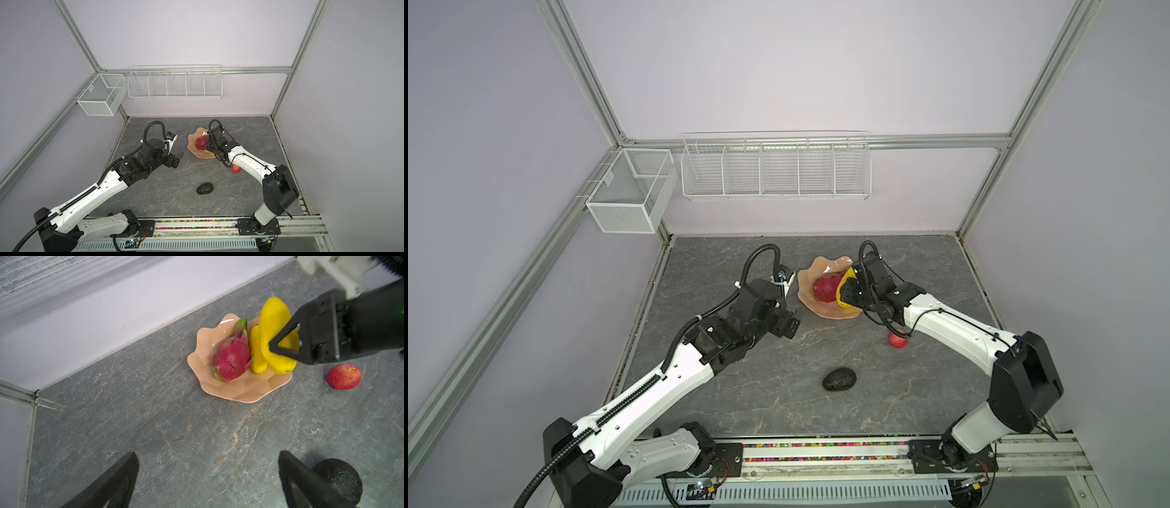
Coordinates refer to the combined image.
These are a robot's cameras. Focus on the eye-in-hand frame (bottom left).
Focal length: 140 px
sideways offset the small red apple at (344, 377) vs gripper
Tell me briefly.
Looks like 30.7 cm to the right.
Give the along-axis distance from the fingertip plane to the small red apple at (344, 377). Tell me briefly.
About 21.2 cm, forward only.
